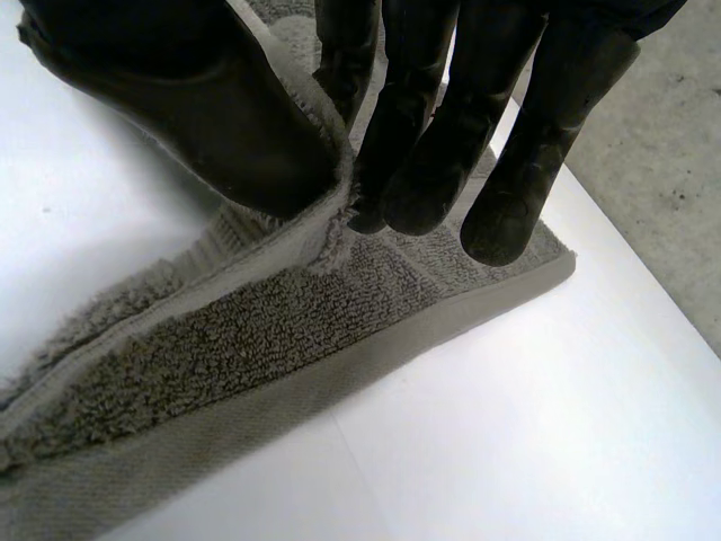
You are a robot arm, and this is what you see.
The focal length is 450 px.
<question>What's the distance from my viewpoint to the point at (666,315)?
[A] 1282 mm
[B] 793 mm
[C] 491 mm</question>
<answer>[C]</answer>
<question>Guess how far the point at (644,122) is from the lens.
[A] 343 mm
[B] 834 mm
[C] 220 mm
[D] 535 mm</question>
<answer>[D]</answer>
<question>Can you tell if the point at (569,245) is more than 1000 mm away from the camera?
[A] Yes
[B] No</question>
<answer>[B]</answer>
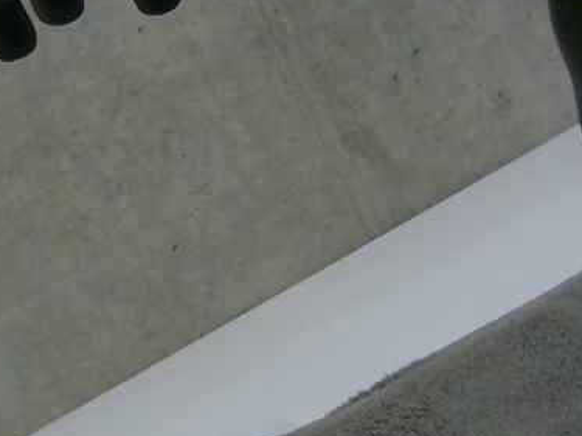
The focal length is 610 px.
<question>What's the distance from my viewpoint to the point at (72,213)?
[A] 232 mm
[B] 375 mm
[C] 607 mm
[D] 982 mm</question>
<answer>[C]</answer>
<question>Guess how far the point at (95,317) is from the lens.
[A] 924 mm
[B] 619 mm</question>
<answer>[B]</answer>
<question>Can you tell if the point at (405,309) is more than 900 mm away from the camera?
[A] Yes
[B] No</question>
<answer>[B]</answer>
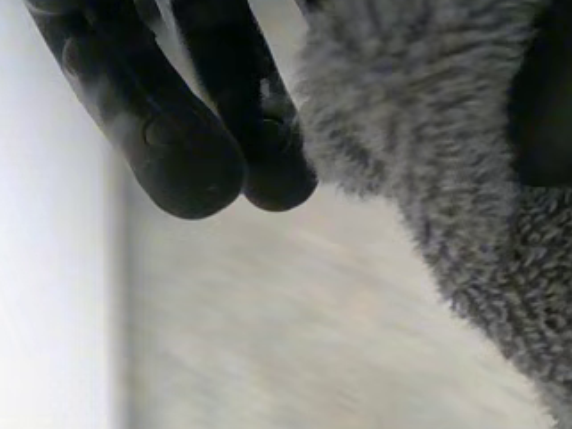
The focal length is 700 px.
<question>What's the distance from my viewpoint to the point at (228,285)?
[A] 472 mm
[B] 217 mm
[C] 2223 mm
[D] 1024 mm</question>
<answer>[D]</answer>
<question>Guess how far the point at (362,226) is from the lens.
[A] 330 mm
[B] 565 mm
[C] 967 mm</question>
<answer>[C]</answer>
<question>Can you tell if the point at (321,317) is more than 400 mm away from the camera?
[A] Yes
[B] No</question>
<answer>[A]</answer>
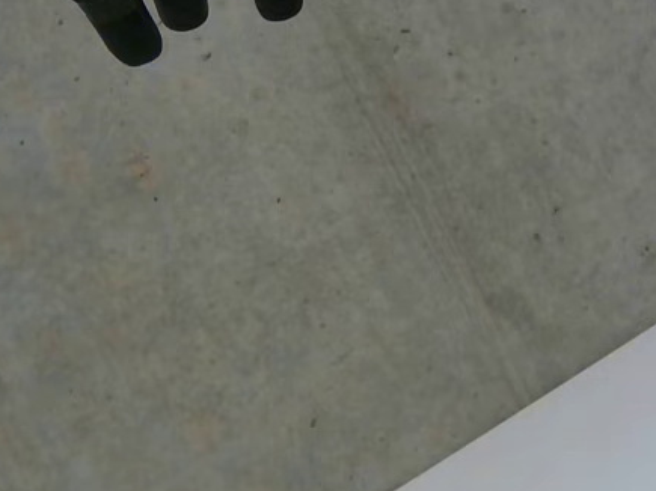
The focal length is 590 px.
<question>What's the distance from my viewpoint to the point at (213,151)?
[A] 146 mm
[B] 1264 mm
[C] 300 mm
[D] 615 mm</question>
<answer>[D]</answer>
<question>Guess how far the point at (507,160) is from the lens.
[A] 646 mm
[B] 905 mm
[C] 1269 mm
[D] 1779 mm</question>
<answer>[A]</answer>
<question>Can you tell if the point at (477,401) is more than 2000 mm away from the camera?
[A] Yes
[B] No</question>
<answer>[B]</answer>
